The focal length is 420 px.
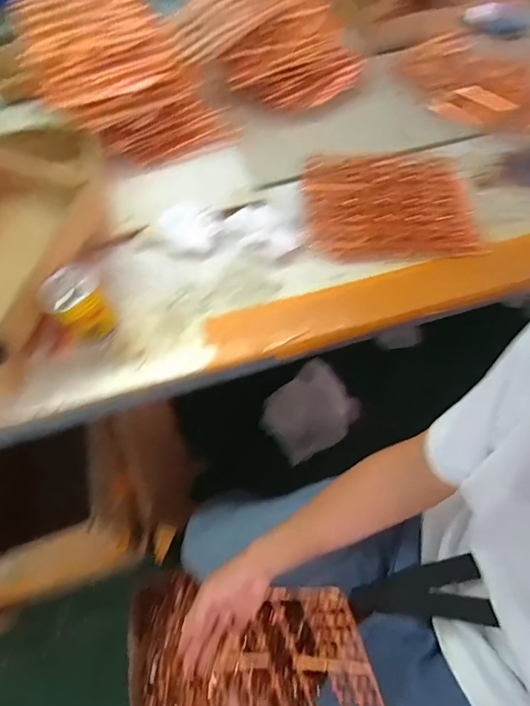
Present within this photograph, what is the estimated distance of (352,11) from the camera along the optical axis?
750mm

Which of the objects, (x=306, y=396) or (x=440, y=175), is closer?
(x=440, y=175)

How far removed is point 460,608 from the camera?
0.432 m

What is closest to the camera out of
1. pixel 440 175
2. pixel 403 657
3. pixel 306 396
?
pixel 403 657

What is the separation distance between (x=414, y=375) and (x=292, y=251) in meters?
0.574

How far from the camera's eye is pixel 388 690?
17.85 inches

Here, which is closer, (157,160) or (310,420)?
(157,160)

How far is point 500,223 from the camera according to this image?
24.51 inches

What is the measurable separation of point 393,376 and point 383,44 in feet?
2.301

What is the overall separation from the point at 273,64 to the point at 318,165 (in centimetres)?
19.8

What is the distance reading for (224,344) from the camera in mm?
541

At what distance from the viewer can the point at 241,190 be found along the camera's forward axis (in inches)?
26.03

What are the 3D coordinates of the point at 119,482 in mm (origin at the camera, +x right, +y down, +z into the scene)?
(-266, 237, 761)

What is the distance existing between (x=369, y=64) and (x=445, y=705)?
2.931ft

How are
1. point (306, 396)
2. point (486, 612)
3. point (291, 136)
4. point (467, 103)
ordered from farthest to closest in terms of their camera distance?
1. point (306, 396)
2. point (291, 136)
3. point (467, 103)
4. point (486, 612)

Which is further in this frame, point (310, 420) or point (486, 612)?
point (310, 420)

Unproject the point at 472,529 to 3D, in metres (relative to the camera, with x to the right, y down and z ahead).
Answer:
(0.221, 0.188, 0.443)

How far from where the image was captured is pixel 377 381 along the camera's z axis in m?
1.048

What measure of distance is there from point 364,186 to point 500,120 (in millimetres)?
318

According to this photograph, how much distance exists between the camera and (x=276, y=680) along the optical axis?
0.506 m

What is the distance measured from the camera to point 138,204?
627 millimetres

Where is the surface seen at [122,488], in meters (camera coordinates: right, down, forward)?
(-0.260, 0.247, 0.761)

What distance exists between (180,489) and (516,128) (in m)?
1.144
